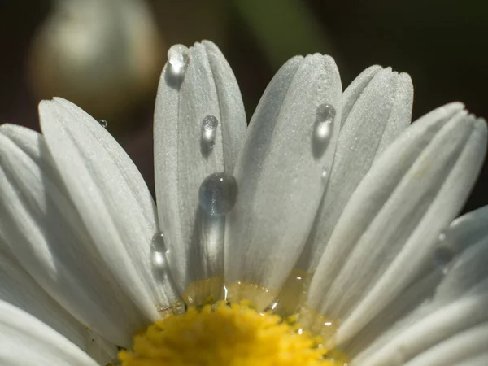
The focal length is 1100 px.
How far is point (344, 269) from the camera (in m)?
0.056
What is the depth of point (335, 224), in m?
0.056
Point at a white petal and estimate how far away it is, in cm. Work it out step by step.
Position in the image: (193, 159)
Edges: (181, 290), (203, 41)
Size in the image = √((203 - 181)² + (290 - 41)²) = 250 px
Actual size ≈ 1.3 cm
Depth = focal length · actual size / size in the image = 1100 · 1.3 / 250 = 5.7 cm
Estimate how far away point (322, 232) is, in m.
0.057
